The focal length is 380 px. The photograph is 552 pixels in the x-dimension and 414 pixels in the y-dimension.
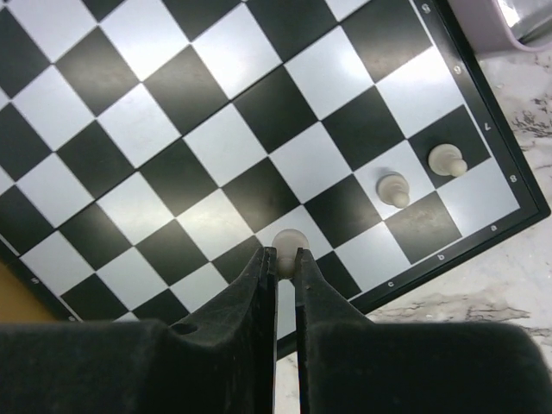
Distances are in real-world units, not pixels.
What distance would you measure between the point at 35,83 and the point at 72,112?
22 mm

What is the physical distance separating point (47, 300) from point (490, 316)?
27.6cm

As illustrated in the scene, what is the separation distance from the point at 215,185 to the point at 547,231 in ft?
0.63

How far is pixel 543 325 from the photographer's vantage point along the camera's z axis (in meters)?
0.23

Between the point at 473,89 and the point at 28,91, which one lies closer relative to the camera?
the point at 473,89

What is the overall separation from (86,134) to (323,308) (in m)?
0.17

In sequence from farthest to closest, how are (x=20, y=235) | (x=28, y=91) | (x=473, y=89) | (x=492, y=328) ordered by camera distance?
(x=20, y=235) > (x=28, y=91) > (x=473, y=89) > (x=492, y=328)

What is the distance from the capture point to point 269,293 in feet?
0.34

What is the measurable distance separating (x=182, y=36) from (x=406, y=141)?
0.12 m

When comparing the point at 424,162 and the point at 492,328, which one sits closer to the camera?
the point at 492,328

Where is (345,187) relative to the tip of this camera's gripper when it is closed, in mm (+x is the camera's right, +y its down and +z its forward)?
(32, -30, 46)

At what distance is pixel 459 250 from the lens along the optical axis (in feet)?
0.65

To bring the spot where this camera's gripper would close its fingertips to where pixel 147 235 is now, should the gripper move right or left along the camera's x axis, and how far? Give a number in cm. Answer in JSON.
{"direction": "left", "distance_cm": 7.7}

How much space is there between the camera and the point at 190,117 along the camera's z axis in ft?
0.63

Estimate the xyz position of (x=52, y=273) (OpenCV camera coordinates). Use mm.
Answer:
(-133, 40, 231)

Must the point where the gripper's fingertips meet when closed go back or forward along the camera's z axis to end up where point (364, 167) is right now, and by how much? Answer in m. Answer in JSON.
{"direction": "forward", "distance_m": 0.041}

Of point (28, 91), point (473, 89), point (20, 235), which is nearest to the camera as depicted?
point (473, 89)

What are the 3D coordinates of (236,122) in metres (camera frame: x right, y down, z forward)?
(-0.019, -0.043, 0.190)

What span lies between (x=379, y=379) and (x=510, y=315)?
24.6 centimetres

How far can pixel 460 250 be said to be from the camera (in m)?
0.20

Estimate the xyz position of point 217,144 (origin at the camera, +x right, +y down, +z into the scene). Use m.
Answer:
(-0.030, -0.032, 0.195)

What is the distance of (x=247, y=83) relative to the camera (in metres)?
0.18

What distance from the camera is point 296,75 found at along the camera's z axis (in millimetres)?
180

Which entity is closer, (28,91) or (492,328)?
(492,328)

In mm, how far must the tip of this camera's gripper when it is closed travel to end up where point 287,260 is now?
10

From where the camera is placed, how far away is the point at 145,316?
0.23 meters

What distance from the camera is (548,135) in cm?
19.1
